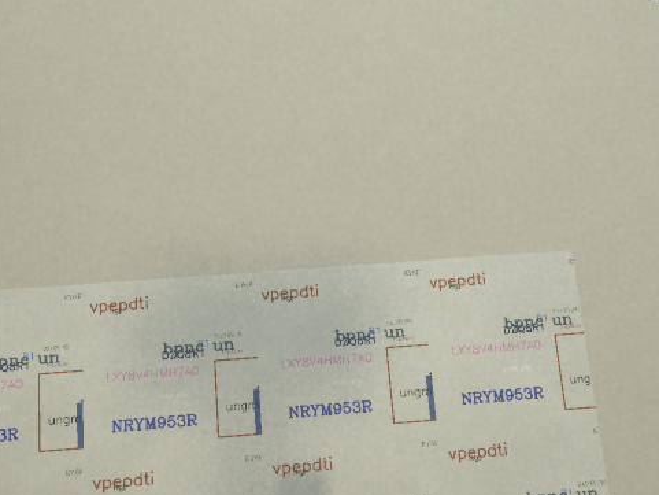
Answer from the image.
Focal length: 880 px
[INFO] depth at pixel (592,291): 27.9 centimetres.
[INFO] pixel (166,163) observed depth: 28.4 centimetres.
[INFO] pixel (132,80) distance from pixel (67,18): 3.1 centimetres.
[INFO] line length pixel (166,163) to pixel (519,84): 12.0 centimetres.
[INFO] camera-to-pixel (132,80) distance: 29.1 centimetres.
